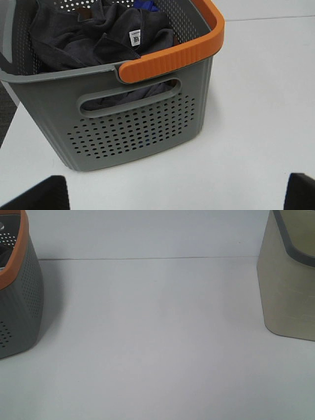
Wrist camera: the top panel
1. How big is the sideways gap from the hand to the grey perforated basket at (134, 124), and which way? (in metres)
Left 0.051 metres.
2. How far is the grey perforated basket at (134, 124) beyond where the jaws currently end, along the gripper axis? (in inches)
About 8.9 inches.
